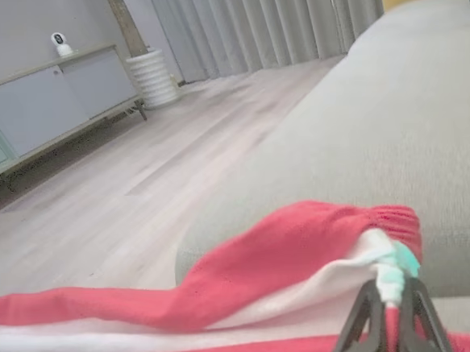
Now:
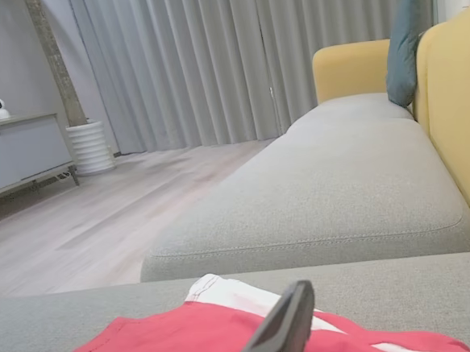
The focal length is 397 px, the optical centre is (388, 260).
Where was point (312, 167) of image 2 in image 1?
[379, 113]
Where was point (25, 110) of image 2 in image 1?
[86, 43]
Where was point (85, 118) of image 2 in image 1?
[145, 47]
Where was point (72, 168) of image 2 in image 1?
[138, 102]
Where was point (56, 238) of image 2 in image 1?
[124, 182]
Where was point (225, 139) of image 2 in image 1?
[286, 60]
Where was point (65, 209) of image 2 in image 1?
[134, 147]
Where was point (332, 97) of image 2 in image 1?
[401, 1]
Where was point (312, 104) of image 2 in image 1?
[377, 12]
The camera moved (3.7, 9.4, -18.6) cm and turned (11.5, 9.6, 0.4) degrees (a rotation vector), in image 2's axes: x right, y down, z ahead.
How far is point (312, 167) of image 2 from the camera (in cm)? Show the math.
In image 1: (379, 113)
Lens distortion: small
Corrected for the turn = (379, 113) rotated by (-11.5, -9.6, -0.4) degrees = (313, 197)
Shift in y = 197 - 167 = 30 px
Pixels from centre = 197 - 260 = -63 px
Depth = (focal length * move down - pixels from centre * move ahead) / shift = (397 * 9.4 - (-63) * (-18.6)) / 30 = (3731.8 - 1171.8) / 30 = 2560 / 30 = 85.3 cm
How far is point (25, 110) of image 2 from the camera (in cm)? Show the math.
In image 1: (86, 43)
Lens distortion: too large to triangulate
Estimated depth ≈ 267.4 cm
